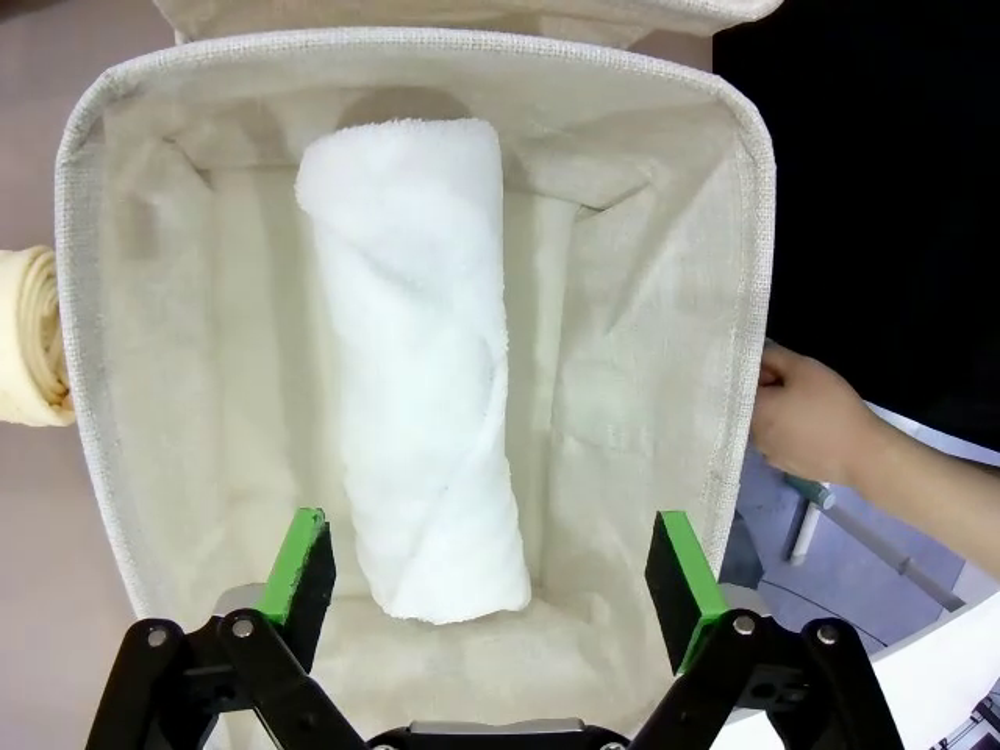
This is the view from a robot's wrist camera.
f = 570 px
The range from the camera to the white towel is 7.6 inches.
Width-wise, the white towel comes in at 2.5 inches.
